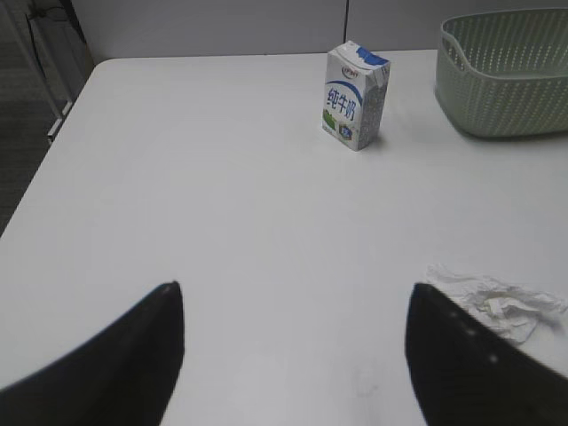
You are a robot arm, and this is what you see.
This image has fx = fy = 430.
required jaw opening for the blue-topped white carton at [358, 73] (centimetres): 7
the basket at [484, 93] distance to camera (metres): 0.48
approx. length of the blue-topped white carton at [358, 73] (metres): 0.11
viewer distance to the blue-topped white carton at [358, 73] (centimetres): 46
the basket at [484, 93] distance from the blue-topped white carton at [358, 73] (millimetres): 144
